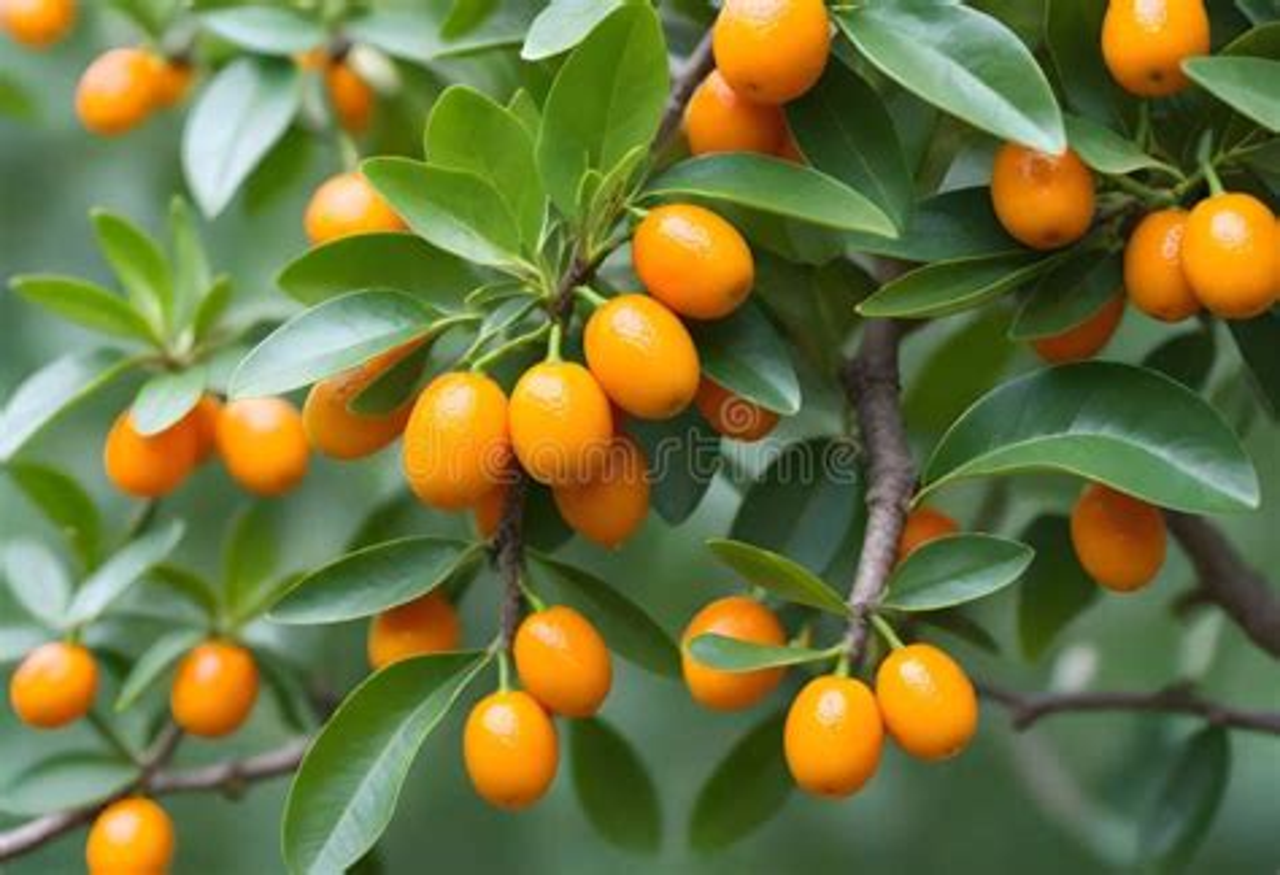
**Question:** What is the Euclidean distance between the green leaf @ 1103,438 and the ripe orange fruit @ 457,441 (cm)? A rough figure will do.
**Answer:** 15 cm

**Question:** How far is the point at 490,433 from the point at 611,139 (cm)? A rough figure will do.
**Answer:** 8 cm

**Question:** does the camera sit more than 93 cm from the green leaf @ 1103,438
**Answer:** no

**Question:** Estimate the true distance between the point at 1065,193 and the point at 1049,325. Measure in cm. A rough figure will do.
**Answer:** 4 cm

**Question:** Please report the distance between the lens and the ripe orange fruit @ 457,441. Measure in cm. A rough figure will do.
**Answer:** 60 cm

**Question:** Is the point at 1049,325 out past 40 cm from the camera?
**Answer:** yes

